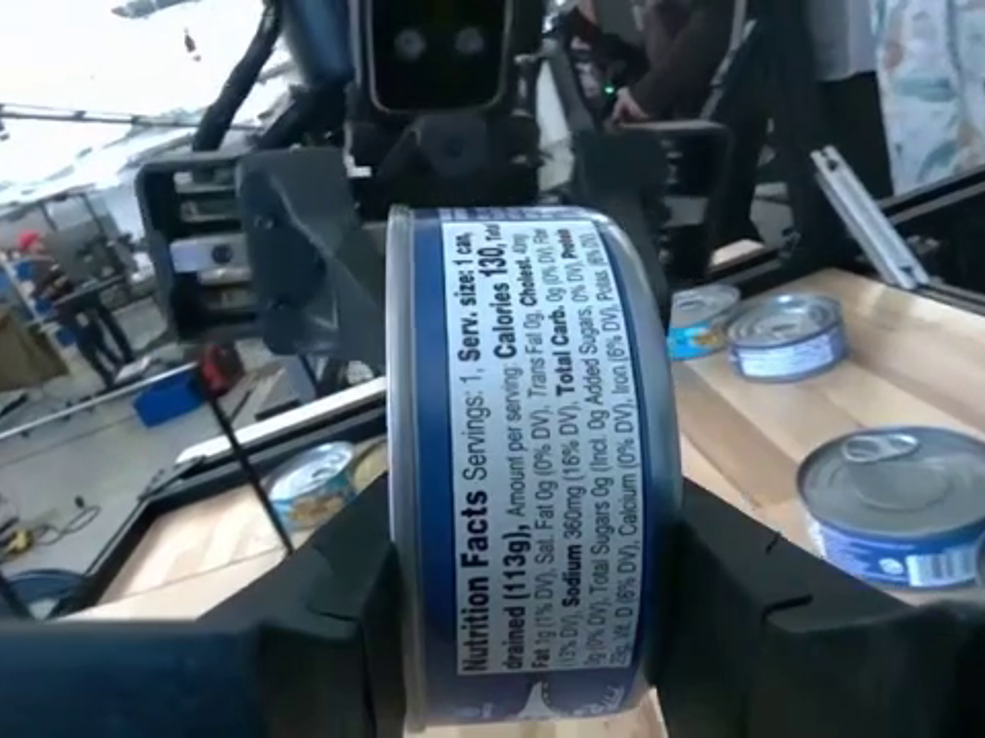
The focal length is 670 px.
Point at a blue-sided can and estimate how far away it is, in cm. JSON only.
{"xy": [702, 304], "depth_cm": 59.3}
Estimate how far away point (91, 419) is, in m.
4.867
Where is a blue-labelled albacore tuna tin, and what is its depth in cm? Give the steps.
Position in the image: (530, 400)
Opposite edges: (389, 469), (679, 458)
Span in the image = sqrt((679 - 389)^2 + (469 - 458)^2) = 290 px
Physical span: about 3.4 cm
Distance from the camera = focal length * physical span / span in the image = 670 * 3.4 / 290 = 7.9 cm
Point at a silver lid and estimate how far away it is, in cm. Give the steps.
Position in the image: (784, 318)
Opposite edges: (733, 320), (838, 320)
Span in the image = 838 - 733 = 105 px
Physical span: about 7.8 cm
Distance from the camera = focal length * physical span / span in the image = 670 * 7.8 / 105 = 49.8 cm
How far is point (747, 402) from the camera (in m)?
0.475
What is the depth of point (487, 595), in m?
0.077
